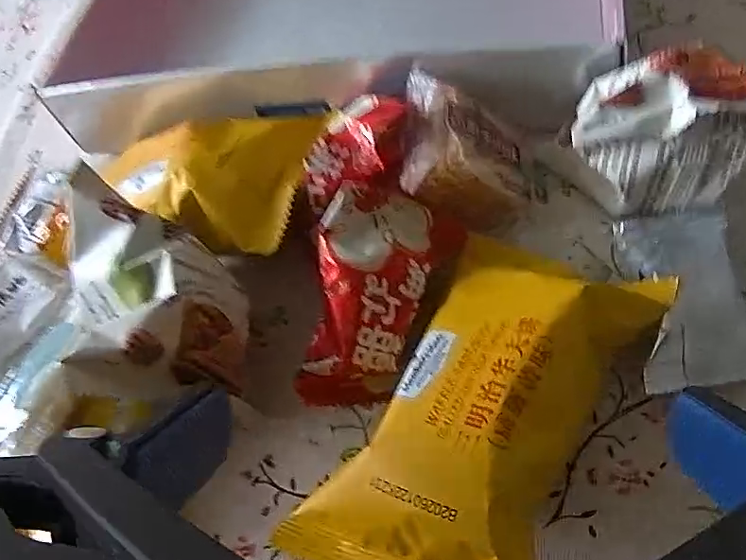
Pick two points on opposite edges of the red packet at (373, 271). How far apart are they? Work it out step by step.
Actual size ≈ 7.0 cm
Edges: (310, 404), (408, 198)
Size in the image = √((408 − 310)² + (404 − 198)²) = 228 px
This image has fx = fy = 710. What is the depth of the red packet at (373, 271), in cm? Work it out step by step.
Distance = focal length × actual size ÷ size in the image = 710 × 7.0 ÷ 228 = 21.8 cm
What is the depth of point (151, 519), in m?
0.068
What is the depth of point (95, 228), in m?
0.193
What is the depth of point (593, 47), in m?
0.221
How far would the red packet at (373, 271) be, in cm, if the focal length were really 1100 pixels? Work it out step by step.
Distance = focal length × actual size ÷ size in the image = 1100 × 7.0 ÷ 228 = 33.8 cm
